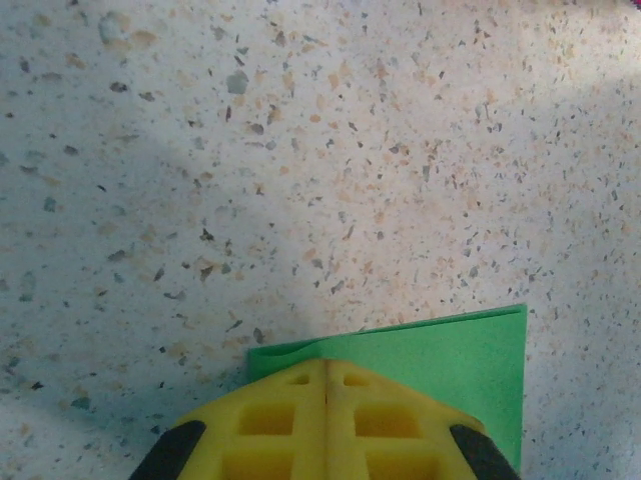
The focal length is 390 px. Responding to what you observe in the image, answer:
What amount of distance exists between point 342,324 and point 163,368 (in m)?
0.04

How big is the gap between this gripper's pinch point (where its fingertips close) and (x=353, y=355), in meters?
0.01

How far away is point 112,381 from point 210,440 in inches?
1.05

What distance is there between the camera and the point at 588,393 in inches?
6.14

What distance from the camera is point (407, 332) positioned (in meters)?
0.11

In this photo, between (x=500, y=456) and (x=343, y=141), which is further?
(x=343, y=141)

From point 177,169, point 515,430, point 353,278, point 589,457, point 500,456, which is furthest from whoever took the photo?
point 589,457

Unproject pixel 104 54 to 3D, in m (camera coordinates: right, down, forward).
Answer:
(-0.039, -0.033, 0.069)

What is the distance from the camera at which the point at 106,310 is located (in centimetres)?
7.2

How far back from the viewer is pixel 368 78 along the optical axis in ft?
0.31

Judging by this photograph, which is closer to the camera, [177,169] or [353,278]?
[177,169]

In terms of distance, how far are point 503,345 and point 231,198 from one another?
100mm

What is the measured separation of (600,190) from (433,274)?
90 millimetres

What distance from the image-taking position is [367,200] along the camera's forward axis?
0.10m

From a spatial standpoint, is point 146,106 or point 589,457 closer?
point 146,106

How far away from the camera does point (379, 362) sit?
10.3 cm

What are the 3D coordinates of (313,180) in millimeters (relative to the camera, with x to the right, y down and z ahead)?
(-1, -14, 91)

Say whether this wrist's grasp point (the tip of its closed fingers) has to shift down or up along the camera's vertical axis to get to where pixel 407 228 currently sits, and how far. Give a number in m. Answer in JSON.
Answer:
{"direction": "up", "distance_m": 0.037}

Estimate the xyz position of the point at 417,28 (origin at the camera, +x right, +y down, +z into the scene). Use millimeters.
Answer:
(25, -55, 101)

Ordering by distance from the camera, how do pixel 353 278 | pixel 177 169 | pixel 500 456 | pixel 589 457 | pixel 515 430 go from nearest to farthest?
pixel 500 456
pixel 177 169
pixel 353 278
pixel 515 430
pixel 589 457

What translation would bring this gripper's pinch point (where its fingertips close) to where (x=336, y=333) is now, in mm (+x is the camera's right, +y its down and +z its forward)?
(3, -11, 3)

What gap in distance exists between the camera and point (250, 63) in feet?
0.27

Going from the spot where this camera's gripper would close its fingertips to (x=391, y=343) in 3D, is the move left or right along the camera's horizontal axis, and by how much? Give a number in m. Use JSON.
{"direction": "right", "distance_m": 0.018}

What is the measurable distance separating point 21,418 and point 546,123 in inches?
6.26

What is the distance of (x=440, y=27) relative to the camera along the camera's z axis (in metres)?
0.10

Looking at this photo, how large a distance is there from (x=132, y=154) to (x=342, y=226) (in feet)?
0.16

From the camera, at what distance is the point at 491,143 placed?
11.8 centimetres
